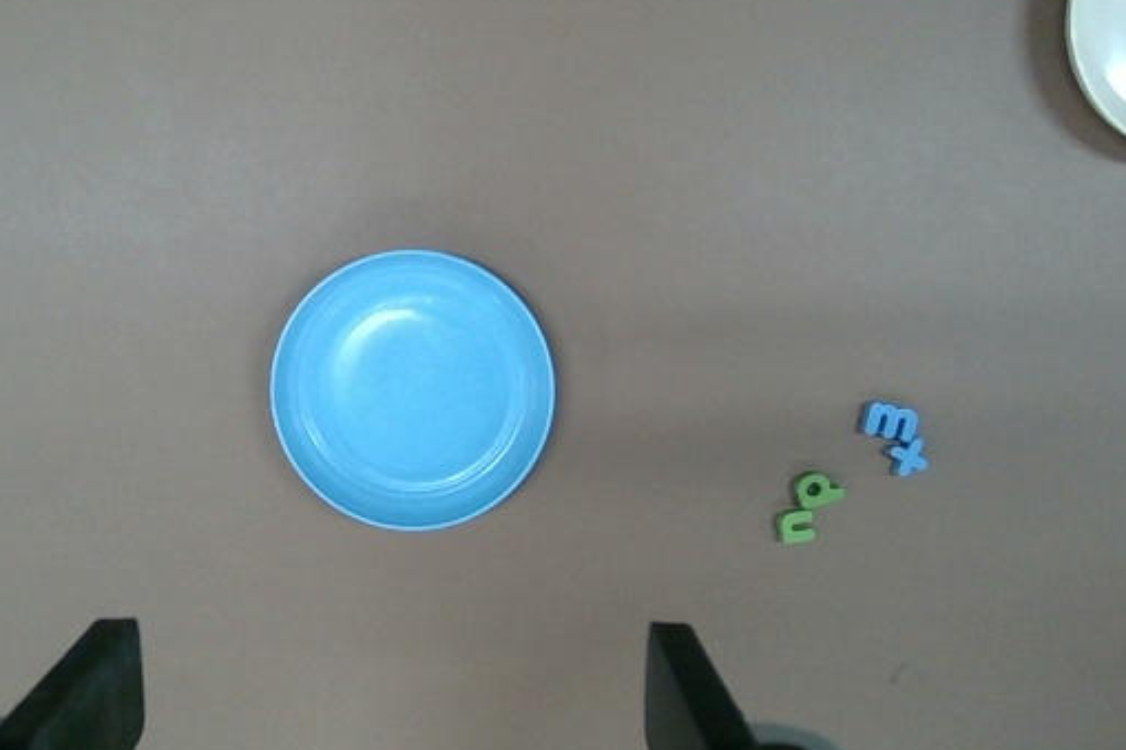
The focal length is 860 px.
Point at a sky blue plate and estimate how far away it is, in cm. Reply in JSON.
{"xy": [412, 388], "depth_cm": 62.2}
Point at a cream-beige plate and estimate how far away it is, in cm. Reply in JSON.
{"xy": [1113, 16], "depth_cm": 57.5}
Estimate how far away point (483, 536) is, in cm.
64.0
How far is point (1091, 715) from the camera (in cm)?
65.4
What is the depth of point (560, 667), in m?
0.652
